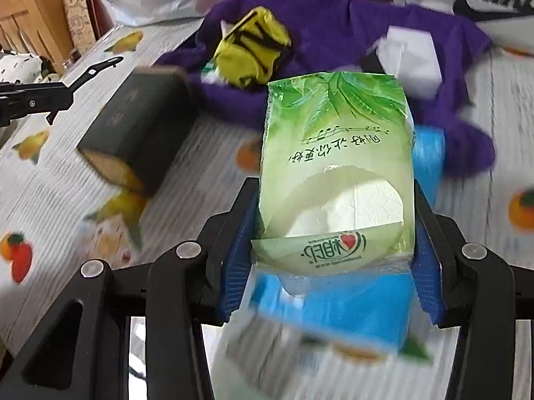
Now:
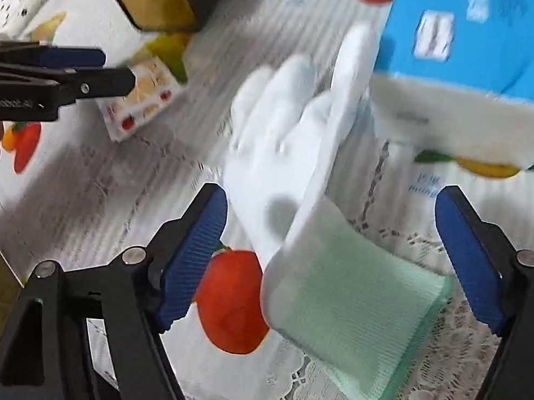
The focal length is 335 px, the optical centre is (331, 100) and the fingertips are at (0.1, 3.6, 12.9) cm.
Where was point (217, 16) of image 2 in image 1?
[167, 183]
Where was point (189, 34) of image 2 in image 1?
[145, 198]
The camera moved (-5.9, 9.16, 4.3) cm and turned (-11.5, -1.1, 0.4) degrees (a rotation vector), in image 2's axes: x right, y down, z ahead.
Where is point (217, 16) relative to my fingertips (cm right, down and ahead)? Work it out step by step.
Same point in image 1: (167, 183)
Lens distortion: too large to triangulate
Depth by eye ≈ 26.0 cm
Right of the camera ≈ -9.4 cm
Down from the camera ≈ -7.0 cm
Offset = (right, down, depth) - fingertips = (-9.4, -7.0, 26.0) - (0.1, 3.6, 12.9) = (-9.5, -10.6, 13.1) cm
Is that point where the fingertips would close? no
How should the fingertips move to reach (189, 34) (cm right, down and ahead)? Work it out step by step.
Same point in image 1: (145, 198)
Lens distortion: too large to triangulate
Depth by eye ≈ 25.1 cm
Right of the camera ≈ -11.5 cm
Down from the camera ≈ -5.4 cm
Offset = (right, down, depth) - fingertips = (-11.5, -5.4, 25.1) - (0.1, 3.6, 12.9) = (-11.6, -9.0, 12.2) cm
Is that point where the fingertips would close? no
